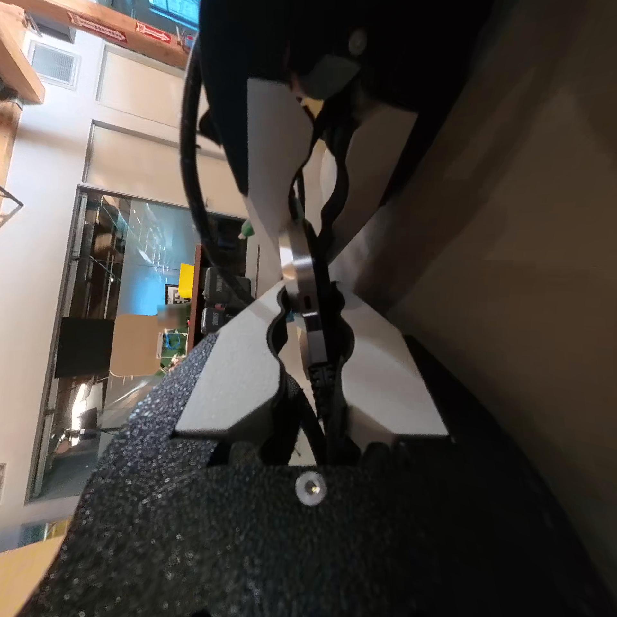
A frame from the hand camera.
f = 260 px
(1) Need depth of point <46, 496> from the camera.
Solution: It's about 114.3 in away.
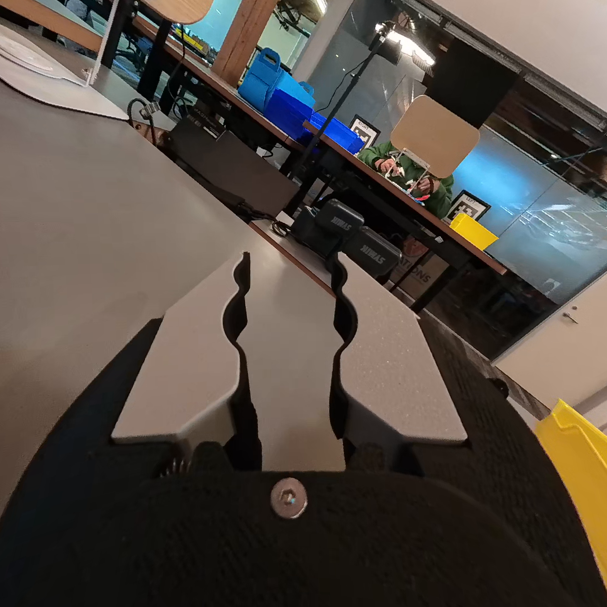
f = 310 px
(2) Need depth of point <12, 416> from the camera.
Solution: It's about 4.7 in away.
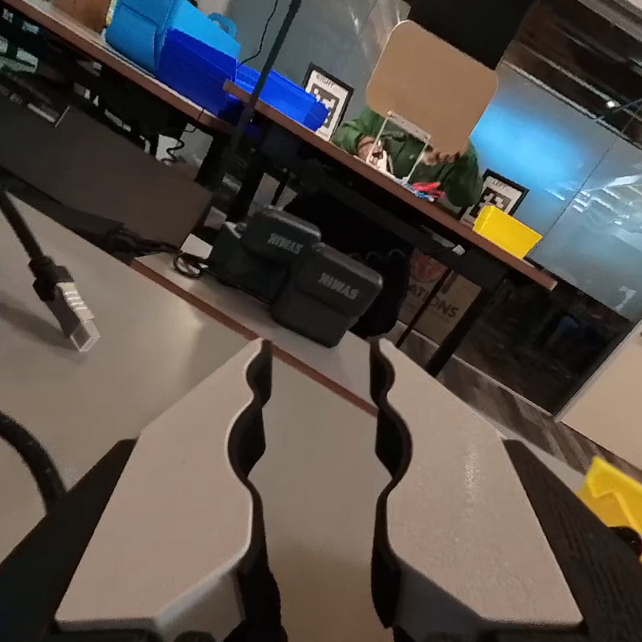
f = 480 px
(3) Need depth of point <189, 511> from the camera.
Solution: It's about 3.0 in away.
